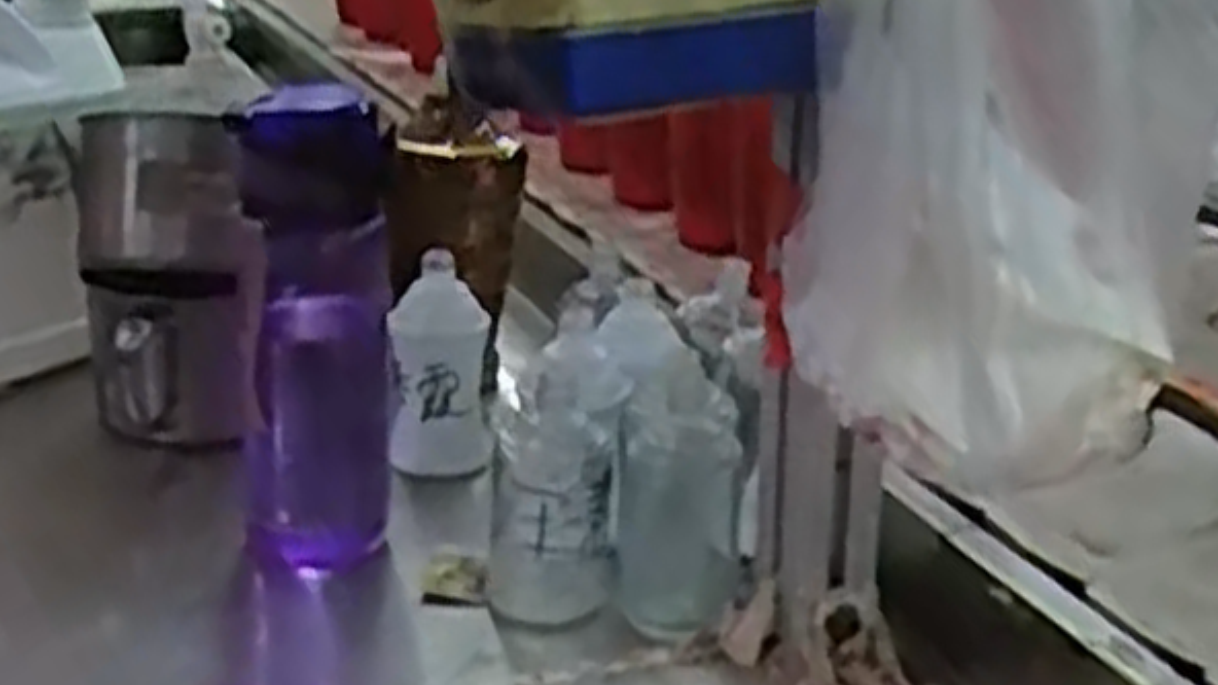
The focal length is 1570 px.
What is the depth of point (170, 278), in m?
0.828
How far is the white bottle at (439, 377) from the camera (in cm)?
83.3
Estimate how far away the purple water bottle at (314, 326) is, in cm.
73.6
